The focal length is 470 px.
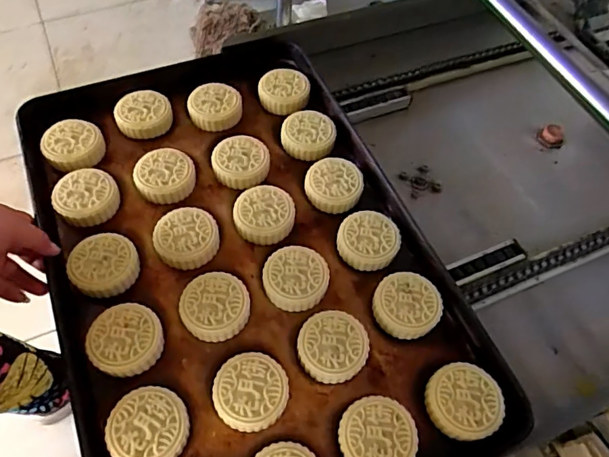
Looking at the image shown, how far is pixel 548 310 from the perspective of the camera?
572 millimetres

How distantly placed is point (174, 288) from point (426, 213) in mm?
364

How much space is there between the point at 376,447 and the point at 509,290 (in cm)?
25.6

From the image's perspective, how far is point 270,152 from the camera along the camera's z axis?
617 mm

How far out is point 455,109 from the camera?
75.8 cm

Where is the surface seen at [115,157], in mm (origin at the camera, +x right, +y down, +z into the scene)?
(-246, -92, 610)

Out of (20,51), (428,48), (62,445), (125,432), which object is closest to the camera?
(125,432)

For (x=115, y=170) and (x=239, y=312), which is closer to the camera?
(x=239, y=312)

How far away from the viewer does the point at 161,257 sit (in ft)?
1.712

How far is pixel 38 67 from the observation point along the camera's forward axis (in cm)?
156.4

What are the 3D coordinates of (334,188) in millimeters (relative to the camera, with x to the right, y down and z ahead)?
(37, -49, 574)

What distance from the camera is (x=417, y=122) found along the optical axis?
718 millimetres

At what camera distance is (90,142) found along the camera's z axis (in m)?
0.585

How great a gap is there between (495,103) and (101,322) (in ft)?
2.186

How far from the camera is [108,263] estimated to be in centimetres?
50.0

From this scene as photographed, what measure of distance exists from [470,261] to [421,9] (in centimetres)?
45.4

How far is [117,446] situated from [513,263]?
0.472 meters

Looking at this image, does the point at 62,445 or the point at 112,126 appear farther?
the point at 62,445

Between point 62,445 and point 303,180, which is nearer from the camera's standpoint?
point 303,180

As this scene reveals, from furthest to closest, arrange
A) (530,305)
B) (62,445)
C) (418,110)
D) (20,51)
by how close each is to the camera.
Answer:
(20,51) → (62,445) → (418,110) → (530,305)

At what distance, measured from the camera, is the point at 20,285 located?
0.492 m

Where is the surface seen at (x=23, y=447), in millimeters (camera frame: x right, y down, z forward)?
(-605, 472, 1011)

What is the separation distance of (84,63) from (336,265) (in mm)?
1571
